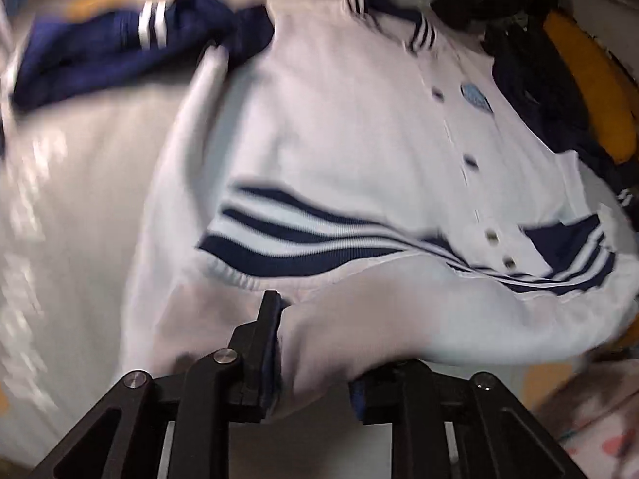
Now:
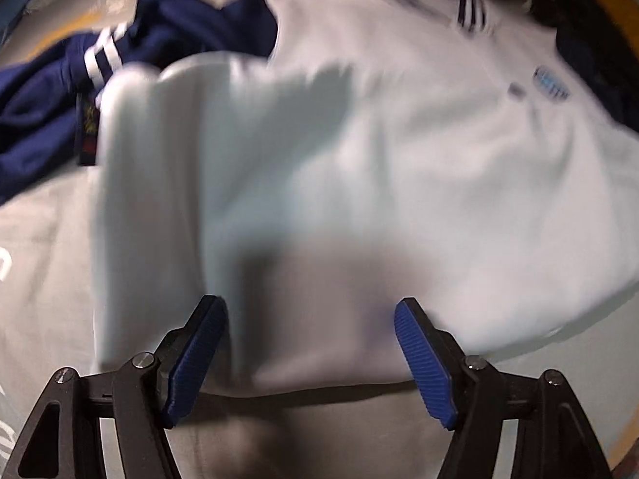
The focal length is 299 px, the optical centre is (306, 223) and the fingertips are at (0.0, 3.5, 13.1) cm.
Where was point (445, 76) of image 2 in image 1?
[389, 80]
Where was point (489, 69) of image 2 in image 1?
[422, 77]
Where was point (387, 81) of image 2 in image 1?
[346, 79]
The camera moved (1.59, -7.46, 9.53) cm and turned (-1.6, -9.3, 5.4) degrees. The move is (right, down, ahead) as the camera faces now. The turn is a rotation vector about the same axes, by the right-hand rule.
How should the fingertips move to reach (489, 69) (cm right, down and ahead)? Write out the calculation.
Same point in image 1: (422, 77)
Lens distortion: too large to triangulate
Estimated depth: about 21.7 cm
Right of the camera: about 17.4 cm
Down from the camera: about -14.7 cm
From the fingertips = (right, down, depth) - fingertips = (17.4, -14.7, 21.7) - (0.0, 3.5, 13.1) = (17.4, -18.2, 8.6) cm
Is that point where the fingertips would close? no
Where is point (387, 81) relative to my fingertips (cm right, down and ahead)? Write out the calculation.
Same point in image 1: (346, 79)
Lens distortion: too large to triangulate
Estimated depth: about 15.6 cm
Right of the camera: about 4.7 cm
Down from the camera: about -8.3 cm
From the fingertips = (right, down, depth) - fingertips = (4.7, -8.3, 15.6) - (0.0, 3.5, 13.1) = (4.7, -11.8, 2.5) cm
Is that point where the fingertips would close? no
